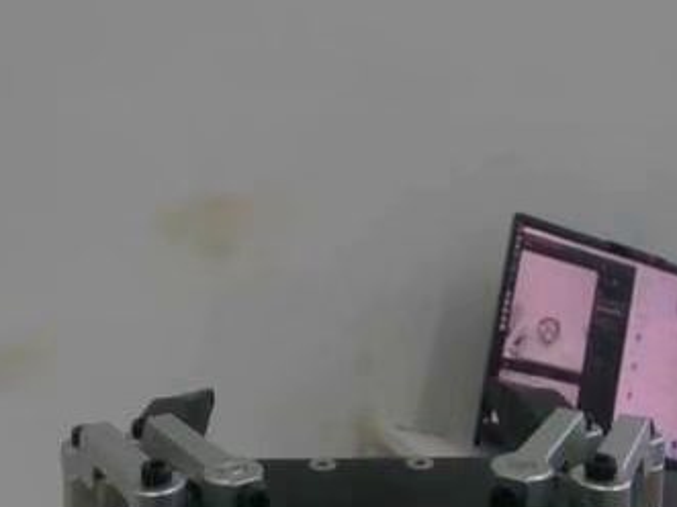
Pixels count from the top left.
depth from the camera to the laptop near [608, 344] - 0.80 meters
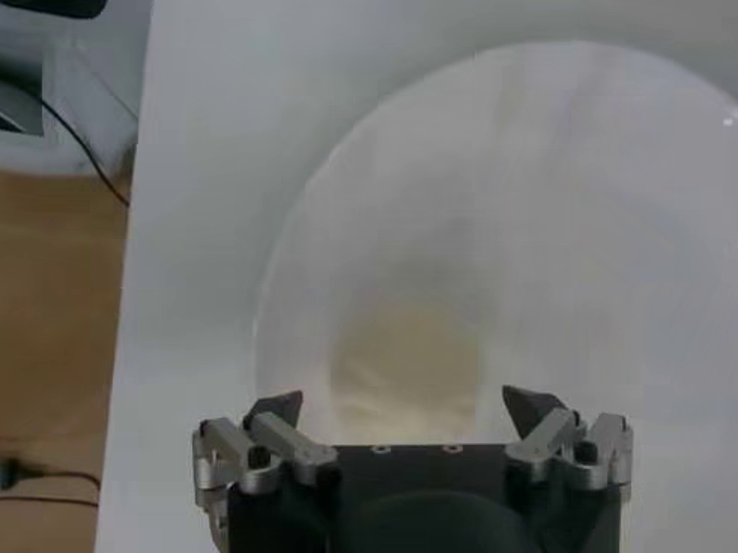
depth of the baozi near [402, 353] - 0.26 meters
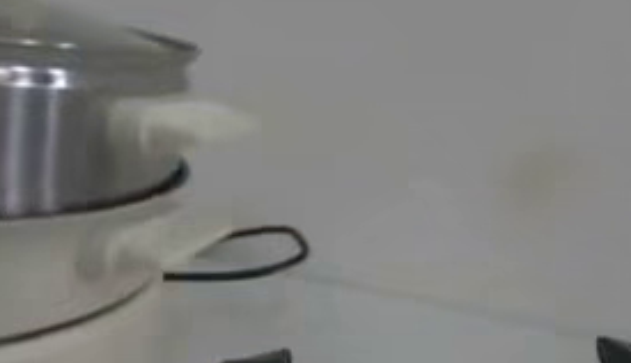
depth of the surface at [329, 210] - 0.76 meters
